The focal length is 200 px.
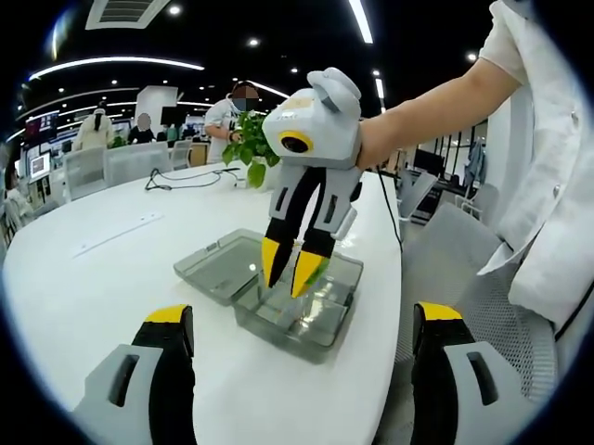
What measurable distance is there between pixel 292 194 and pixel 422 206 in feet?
10.59

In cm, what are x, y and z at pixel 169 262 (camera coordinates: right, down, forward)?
(-23.0, 7.2, 28.0)

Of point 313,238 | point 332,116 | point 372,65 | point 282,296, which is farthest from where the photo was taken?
point 372,65

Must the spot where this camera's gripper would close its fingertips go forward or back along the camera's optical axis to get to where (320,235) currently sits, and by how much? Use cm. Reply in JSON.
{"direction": "forward", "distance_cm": 5.2}

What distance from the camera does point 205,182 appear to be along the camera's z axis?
2.560 feet

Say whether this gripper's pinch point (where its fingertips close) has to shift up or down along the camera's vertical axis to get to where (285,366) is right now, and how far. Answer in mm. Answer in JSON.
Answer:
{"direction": "down", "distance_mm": 93}

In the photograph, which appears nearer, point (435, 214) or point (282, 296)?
point (282, 296)

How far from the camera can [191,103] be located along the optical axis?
416.8cm

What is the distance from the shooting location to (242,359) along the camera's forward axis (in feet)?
0.53

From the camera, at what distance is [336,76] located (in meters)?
0.12

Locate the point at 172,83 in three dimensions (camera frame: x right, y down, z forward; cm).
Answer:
(-364.3, -388.3, 355.5)

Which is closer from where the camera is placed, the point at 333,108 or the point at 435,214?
the point at 333,108

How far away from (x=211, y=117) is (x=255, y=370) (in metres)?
1.55

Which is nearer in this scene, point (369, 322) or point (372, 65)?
point (369, 322)

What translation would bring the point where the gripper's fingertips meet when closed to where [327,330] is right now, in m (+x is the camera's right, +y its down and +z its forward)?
(0.028, 0.076, 0.097)

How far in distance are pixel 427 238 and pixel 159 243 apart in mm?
553

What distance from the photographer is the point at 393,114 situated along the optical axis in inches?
7.55

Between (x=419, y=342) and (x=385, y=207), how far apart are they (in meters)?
0.74

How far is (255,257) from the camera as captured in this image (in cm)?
30.0

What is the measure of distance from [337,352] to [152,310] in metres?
0.24

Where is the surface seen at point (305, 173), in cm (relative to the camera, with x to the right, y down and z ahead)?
(0.4, -4.7, 19.0)

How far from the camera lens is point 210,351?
0.16 meters

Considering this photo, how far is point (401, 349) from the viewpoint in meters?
0.19

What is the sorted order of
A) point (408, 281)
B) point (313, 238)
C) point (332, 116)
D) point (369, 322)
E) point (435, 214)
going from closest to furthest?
1. point (332, 116)
2. point (313, 238)
3. point (369, 322)
4. point (408, 281)
5. point (435, 214)

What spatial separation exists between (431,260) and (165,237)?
52.9 cm

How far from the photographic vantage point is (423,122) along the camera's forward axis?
0.18 meters

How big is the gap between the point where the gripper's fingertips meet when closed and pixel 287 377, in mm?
105
